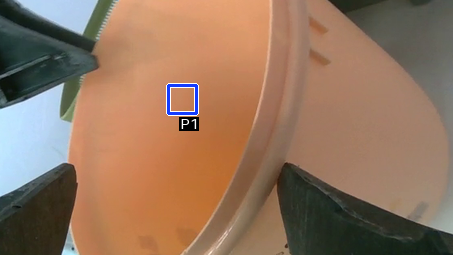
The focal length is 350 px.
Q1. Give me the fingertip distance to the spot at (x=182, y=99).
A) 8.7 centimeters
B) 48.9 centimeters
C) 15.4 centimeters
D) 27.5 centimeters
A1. C)

